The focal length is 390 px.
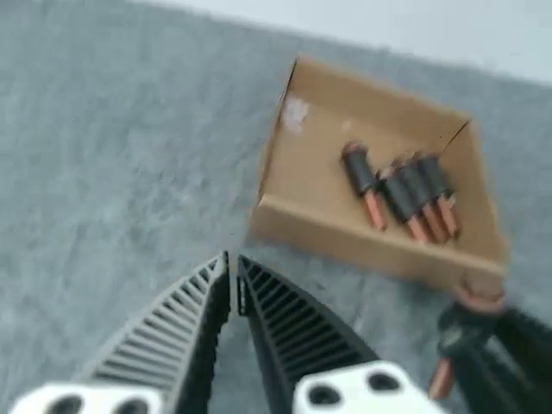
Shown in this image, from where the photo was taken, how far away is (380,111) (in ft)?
1.046

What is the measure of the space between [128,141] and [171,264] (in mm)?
91

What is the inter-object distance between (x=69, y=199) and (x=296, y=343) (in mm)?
182

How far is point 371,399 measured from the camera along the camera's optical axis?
70 millimetres

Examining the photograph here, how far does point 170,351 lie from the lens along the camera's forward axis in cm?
8.4

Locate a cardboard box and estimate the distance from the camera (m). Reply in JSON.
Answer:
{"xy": [293, 177], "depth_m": 0.282}

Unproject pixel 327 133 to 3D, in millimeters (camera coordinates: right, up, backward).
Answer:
(45, 56, -313)

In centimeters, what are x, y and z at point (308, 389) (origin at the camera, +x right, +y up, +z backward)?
(0.7, -3.3, -7.0)

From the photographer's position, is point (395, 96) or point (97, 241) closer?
point (97, 241)

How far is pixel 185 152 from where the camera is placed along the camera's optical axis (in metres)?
0.262

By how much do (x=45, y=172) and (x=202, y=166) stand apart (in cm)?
9.1

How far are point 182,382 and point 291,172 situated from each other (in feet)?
0.713

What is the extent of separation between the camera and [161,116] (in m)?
0.271

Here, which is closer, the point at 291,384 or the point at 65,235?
the point at 291,384

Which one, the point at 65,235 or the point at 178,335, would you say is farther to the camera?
the point at 65,235

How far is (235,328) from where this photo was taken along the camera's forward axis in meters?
0.196

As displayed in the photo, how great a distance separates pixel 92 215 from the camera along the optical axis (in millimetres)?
219

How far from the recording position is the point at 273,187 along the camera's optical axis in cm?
27.3
